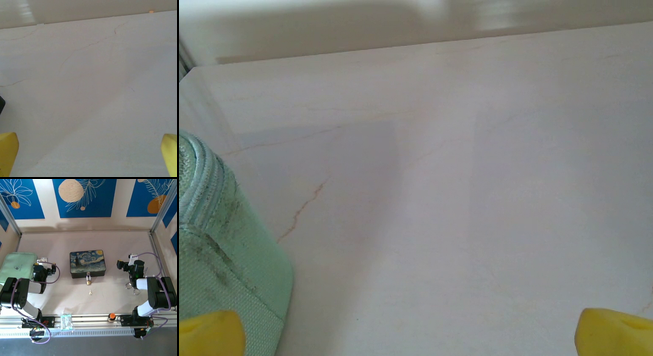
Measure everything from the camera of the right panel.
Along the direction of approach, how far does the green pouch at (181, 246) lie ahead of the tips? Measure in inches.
0.9 in.

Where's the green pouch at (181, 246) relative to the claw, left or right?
Left.

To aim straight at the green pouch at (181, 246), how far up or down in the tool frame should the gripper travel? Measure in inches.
0.4 in up.

